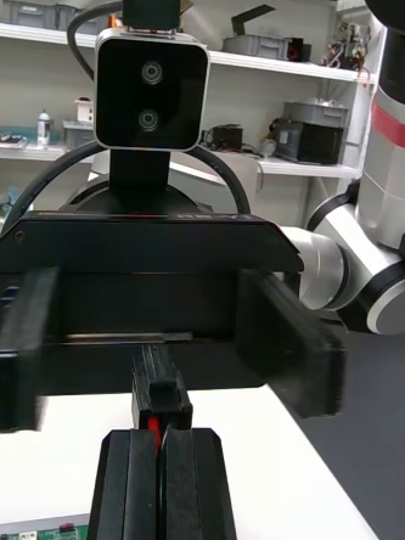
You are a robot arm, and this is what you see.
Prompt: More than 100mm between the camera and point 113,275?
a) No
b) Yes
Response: b) Yes

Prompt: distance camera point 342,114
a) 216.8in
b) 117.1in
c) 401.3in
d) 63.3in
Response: b) 117.1in

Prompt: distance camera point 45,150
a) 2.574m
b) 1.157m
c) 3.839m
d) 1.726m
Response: a) 2.574m

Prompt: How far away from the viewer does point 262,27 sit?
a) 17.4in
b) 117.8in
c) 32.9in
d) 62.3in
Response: b) 117.8in

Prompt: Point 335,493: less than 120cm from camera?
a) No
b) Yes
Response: b) Yes

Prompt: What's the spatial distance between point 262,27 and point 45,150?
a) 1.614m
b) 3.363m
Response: a) 1.614m

